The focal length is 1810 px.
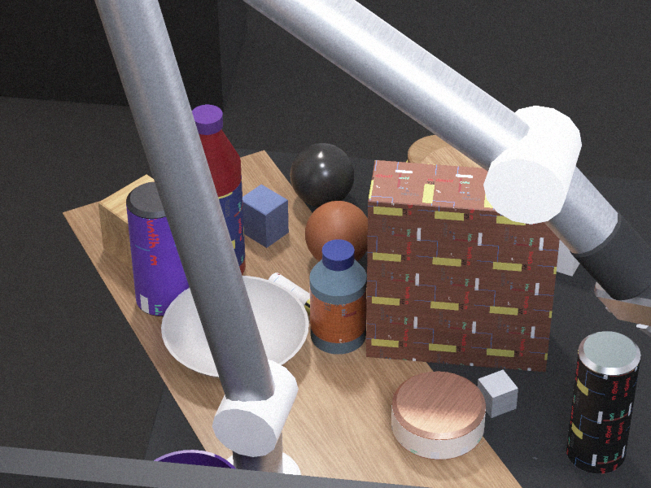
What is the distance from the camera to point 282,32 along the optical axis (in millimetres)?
3413

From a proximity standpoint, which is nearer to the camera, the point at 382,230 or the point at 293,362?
the point at 382,230

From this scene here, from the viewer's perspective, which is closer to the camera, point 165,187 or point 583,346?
point 165,187

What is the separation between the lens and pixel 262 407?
4.874ft

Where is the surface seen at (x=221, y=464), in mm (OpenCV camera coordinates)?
(-86, 183, 1506)

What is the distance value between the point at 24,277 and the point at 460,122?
1.781 metres

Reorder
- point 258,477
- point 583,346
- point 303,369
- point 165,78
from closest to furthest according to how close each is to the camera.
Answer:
1. point 258,477
2. point 165,78
3. point 583,346
4. point 303,369

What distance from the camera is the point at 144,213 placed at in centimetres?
169.0

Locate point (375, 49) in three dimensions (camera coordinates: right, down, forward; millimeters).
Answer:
(33, -130, 1211)

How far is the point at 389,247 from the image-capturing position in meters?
1.637

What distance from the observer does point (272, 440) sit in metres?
1.493

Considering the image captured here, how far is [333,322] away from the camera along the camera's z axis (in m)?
1.709

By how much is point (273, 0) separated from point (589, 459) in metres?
0.597

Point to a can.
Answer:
(602, 402)

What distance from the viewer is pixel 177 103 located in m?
1.317

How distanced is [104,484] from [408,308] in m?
0.670

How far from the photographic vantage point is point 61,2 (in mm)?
3109

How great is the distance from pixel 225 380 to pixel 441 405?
248 millimetres
